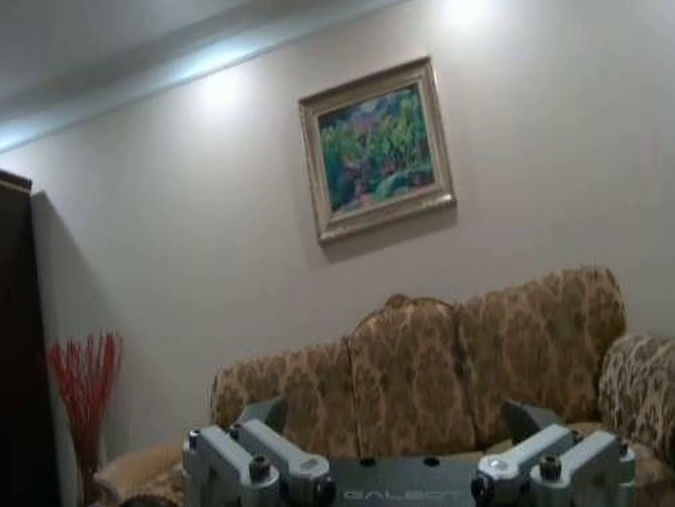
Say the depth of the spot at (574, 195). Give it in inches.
90.4 inches
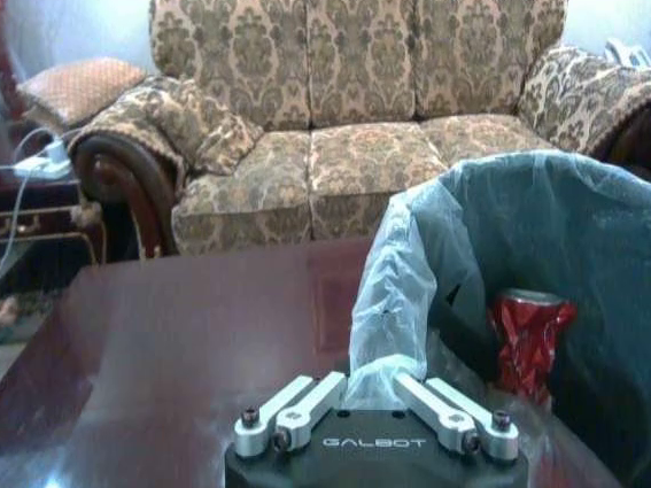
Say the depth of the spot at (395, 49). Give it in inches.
72.3 inches
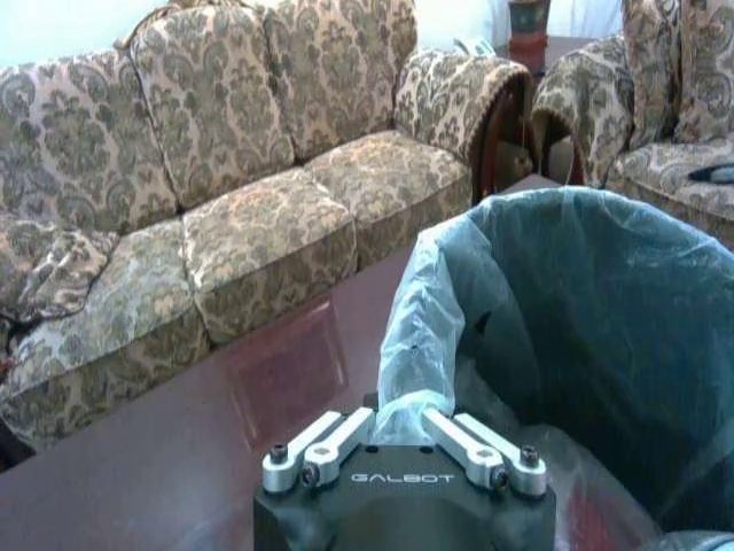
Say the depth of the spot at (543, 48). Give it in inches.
93.6 inches
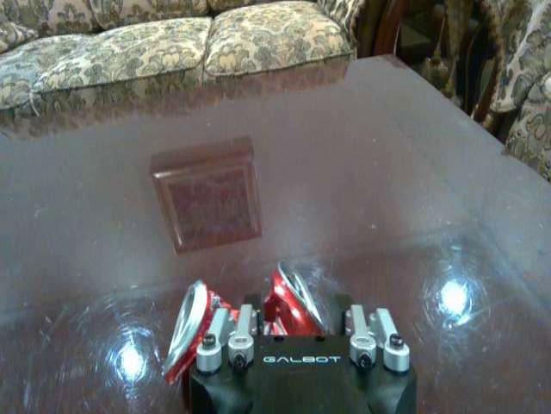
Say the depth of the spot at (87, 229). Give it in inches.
14.1 inches
